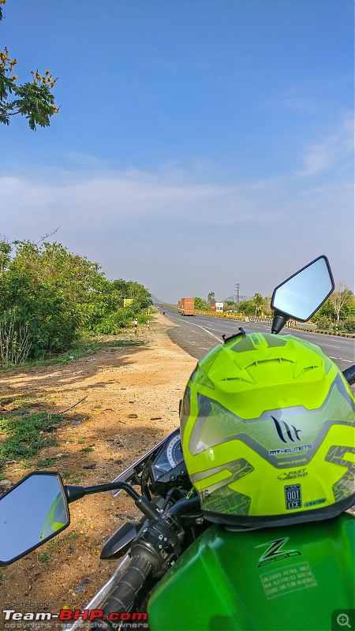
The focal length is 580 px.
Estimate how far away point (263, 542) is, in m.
0.743
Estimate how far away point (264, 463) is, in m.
0.750
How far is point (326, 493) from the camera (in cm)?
76.4
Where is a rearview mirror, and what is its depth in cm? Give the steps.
Position in the image: (304, 290)
Edge pixels: (280, 312), (330, 266)
Span in pixels = √((330 − 280)² + (312 − 266)²) = 68 px
Actual span ≈ 13.2 cm
Distance = focal length × actual span / span in pixels = 580 × 13.2 / 68 = 112.6 cm
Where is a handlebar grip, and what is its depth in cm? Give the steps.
Position in the image: (128, 586)
Edge pixels: (107, 615), (146, 559)
Span in pixels = √((146 − 107)² + (615 − 559)²) = 68 px
Actual span ≈ 8.7 cm
Distance = focal length × actual span / span in pixels = 580 × 8.7 / 68 = 74.2 cm
